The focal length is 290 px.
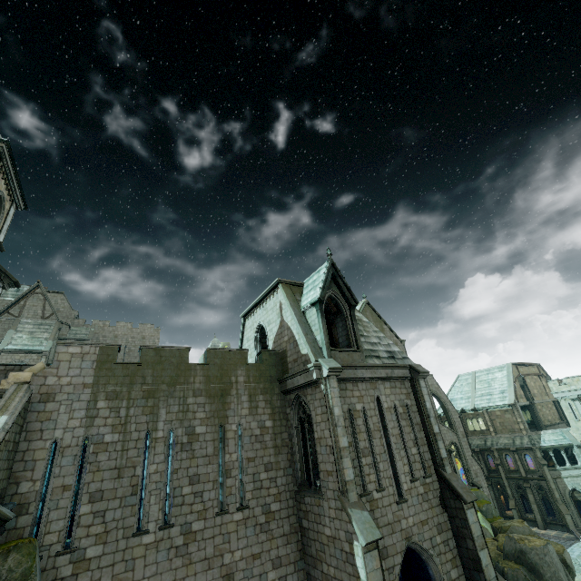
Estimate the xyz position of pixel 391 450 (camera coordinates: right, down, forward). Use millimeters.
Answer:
(5085, 8049, 14594)

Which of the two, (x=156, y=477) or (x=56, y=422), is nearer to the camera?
(x=56, y=422)

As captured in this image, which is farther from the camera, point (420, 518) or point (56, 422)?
point (420, 518)

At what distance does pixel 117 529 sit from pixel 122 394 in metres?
4.86

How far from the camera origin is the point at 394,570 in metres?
12.0

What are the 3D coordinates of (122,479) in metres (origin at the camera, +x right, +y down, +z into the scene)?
(-6.68, 7.51, 11.53)

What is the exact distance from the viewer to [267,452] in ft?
48.5

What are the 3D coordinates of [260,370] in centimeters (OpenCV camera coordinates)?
(-168, 458, 1655)

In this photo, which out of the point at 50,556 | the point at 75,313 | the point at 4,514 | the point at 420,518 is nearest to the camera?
the point at 4,514

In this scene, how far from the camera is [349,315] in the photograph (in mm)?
17141

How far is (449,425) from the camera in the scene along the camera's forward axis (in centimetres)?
4097

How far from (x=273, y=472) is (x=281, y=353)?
19.9ft

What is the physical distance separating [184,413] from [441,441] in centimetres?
1358

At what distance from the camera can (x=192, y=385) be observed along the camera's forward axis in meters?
14.4

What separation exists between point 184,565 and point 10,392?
9260 millimetres

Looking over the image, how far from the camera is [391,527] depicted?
12.7 meters

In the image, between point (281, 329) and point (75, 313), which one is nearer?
point (281, 329)

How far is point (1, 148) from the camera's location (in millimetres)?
15867

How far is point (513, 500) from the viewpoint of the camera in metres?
39.6

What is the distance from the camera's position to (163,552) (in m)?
11.2

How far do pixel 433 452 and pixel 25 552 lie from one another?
1697 centimetres

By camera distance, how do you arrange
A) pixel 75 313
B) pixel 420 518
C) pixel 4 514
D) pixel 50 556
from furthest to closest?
pixel 75 313 → pixel 420 518 → pixel 50 556 → pixel 4 514

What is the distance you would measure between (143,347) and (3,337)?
37.2 metres
